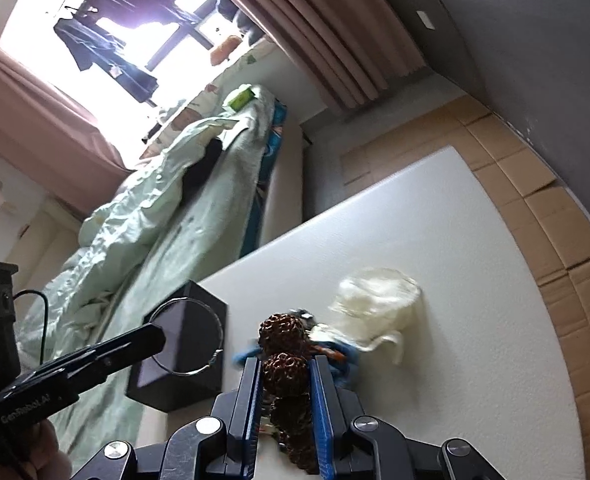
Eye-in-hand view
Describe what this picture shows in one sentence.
A black gripper holds a string of dark brown textured beads over a white table, with a black block and a crumpled cream item on it and an unmade bed by a bright window behind.
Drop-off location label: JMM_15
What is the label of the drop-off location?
JMM_15
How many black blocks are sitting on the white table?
There is one black block on the table.
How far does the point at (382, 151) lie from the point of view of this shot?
About 1204 mm
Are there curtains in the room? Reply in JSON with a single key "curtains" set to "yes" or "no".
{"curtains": "yes"}
